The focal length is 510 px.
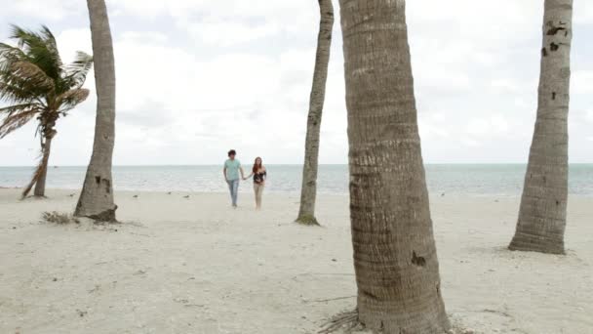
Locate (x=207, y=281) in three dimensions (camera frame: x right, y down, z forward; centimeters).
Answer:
(-103, 132, 584)

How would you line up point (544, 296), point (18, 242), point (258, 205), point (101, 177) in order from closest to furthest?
point (544, 296)
point (18, 242)
point (101, 177)
point (258, 205)

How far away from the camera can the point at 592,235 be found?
12.0 m

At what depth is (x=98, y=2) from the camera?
10.2m

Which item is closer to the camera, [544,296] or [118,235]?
[544,296]

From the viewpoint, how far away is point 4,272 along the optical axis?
6414mm

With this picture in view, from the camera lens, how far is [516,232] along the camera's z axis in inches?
347

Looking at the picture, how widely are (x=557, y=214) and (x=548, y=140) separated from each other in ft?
4.08

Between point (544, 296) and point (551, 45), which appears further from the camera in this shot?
point (551, 45)

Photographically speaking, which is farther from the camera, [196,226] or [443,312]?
[196,226]

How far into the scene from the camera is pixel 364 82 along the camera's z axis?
3.89m

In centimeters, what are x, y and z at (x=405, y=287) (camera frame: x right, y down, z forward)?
(85, 94, 394)

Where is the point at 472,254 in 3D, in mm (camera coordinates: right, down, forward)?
(3031, 1503, 8719)

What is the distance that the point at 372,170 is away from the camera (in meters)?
3.88

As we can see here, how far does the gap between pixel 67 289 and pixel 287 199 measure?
20248mm

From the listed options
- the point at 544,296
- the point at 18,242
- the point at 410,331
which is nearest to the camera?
the point at 410,331

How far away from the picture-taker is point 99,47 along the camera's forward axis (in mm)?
10172

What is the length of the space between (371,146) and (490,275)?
396cm

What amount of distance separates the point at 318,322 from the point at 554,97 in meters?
6.02

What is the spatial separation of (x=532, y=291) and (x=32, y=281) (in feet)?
19.5

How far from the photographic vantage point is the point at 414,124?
394 cm

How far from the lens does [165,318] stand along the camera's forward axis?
15.4 feet

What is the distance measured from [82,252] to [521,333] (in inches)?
230
